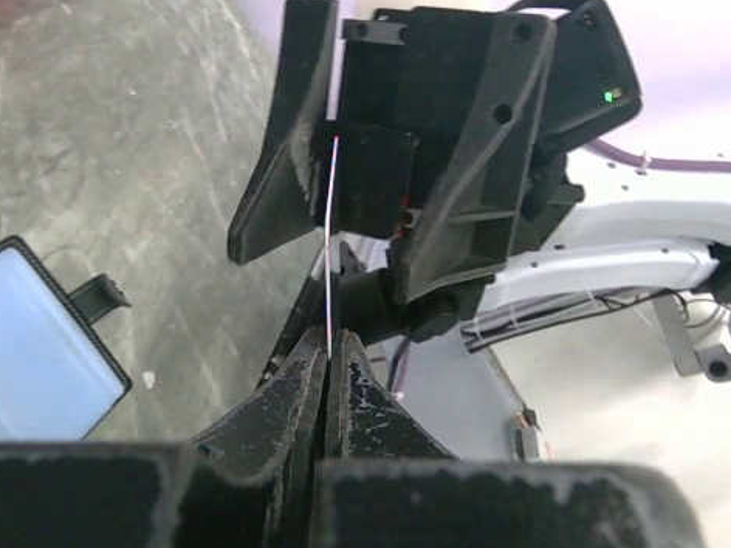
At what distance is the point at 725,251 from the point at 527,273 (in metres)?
0.158

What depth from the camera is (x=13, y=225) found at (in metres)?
0.318

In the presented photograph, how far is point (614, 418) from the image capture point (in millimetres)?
1062

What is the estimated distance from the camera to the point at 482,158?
21.8 cm

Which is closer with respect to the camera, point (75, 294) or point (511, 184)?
point (511, 184)

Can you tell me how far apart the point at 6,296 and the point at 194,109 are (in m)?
0.258

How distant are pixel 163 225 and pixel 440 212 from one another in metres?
0.269

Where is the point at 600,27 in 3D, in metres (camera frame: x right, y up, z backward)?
(0.115, 0.121, -0.297)

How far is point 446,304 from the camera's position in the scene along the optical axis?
47.2cm

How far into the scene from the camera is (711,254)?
0.477 meters

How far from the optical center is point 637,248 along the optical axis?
0.468 meters

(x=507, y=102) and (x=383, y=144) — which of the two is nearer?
(x=507, y=102)

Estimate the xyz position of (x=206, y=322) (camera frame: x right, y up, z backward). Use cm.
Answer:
(-11.0, -3.4, -42.0)

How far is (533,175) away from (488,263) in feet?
0.430

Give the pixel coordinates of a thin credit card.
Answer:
(327, 228)

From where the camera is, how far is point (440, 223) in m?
0.206

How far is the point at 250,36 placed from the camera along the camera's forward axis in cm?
64.1

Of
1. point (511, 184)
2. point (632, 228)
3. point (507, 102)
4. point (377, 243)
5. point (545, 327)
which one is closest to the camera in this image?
point (507, 102)
